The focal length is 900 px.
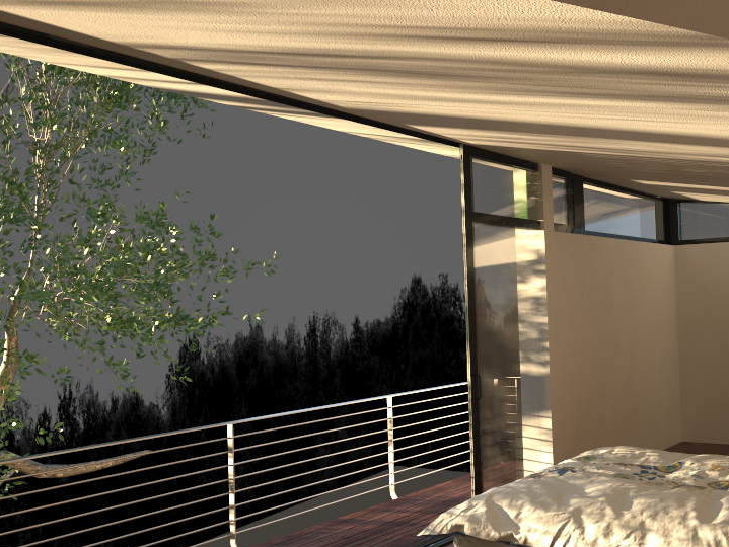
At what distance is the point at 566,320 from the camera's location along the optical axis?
22.3 feet

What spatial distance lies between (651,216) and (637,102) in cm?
552

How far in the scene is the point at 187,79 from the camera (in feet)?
13.2

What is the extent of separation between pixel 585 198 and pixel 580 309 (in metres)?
1.02

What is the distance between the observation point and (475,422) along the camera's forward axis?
5701 millimetres

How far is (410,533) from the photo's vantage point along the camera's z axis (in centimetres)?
564

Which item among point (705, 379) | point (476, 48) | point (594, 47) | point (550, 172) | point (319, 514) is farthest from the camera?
point (319, 514)

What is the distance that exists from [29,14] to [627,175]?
4958mm

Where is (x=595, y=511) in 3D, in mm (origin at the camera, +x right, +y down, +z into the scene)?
(954, 982, 3654)

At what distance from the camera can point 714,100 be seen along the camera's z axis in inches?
128

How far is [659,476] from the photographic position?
4296 mm

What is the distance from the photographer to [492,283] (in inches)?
235

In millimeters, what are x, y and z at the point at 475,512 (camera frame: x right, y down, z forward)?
(483, 1044, 3893)

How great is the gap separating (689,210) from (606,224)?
5.39 ft

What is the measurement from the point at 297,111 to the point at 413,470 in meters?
39.6

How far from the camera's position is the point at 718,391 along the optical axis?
865 cm

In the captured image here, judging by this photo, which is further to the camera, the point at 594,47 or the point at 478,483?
the point at 478,483

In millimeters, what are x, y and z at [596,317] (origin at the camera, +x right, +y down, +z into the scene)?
(1908, 362, 7276)

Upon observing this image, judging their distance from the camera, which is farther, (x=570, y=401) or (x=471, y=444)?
(x=570, y=401)

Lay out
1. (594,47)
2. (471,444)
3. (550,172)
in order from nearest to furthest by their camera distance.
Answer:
(594,47) → (471,444) → (550,172)

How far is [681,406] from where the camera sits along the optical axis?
349 inches

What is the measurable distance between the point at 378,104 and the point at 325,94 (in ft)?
0.96
